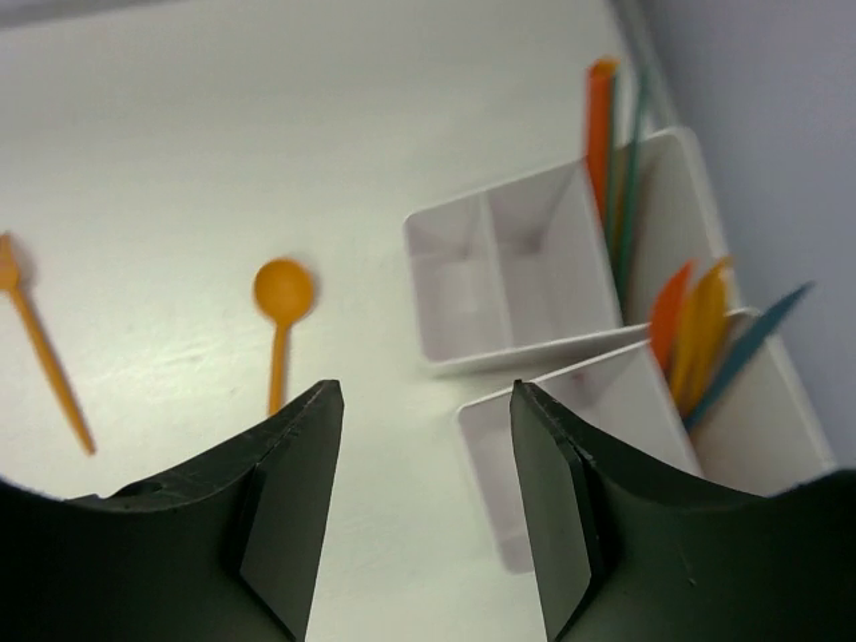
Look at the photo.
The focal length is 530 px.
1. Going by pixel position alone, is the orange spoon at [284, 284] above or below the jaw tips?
above
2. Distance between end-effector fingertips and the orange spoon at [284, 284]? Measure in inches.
9.4 inches
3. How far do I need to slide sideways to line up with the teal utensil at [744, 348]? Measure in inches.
right 5.8 inches
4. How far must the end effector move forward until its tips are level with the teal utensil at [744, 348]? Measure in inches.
2.6 inches
